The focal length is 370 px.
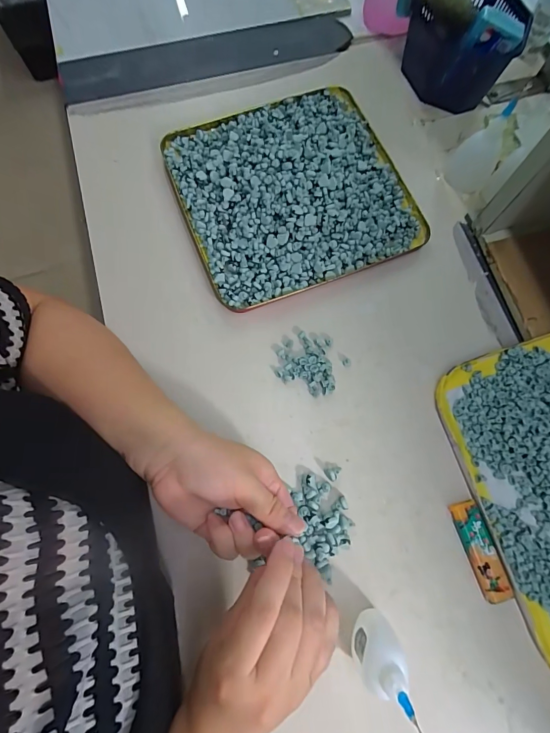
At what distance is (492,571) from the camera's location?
315 millimetres

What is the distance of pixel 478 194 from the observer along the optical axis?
1.451ft

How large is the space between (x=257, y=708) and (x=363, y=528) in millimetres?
163

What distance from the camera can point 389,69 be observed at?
1.643 feet

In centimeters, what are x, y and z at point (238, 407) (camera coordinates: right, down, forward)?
(-3.5, 3.9, 35.8)

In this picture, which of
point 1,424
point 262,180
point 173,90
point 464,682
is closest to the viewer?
point 1,424

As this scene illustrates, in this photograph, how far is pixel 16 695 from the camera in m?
0.18

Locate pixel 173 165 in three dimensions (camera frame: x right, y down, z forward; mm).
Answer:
(-116, -230, 423)

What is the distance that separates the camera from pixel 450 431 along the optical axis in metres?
0.35

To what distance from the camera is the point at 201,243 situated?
0.40 m

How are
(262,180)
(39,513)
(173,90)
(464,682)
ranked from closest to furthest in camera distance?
(39,513), (464,682), (262,180), (173,90)

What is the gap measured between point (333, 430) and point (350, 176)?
273 mm

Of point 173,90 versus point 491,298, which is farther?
point 173,90

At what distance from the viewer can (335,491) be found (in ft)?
1.11

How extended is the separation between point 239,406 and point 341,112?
36.4 centimetres

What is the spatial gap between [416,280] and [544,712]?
379mm

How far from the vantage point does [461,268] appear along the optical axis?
402 mm

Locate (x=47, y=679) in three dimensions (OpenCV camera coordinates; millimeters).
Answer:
(-117, 161, 196)

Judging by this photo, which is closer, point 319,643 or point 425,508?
point 319,643

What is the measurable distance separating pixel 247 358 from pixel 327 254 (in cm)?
13.7

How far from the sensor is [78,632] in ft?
0.69

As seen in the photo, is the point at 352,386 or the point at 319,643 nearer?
the point at 319,643

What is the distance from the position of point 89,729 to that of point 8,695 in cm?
5.0
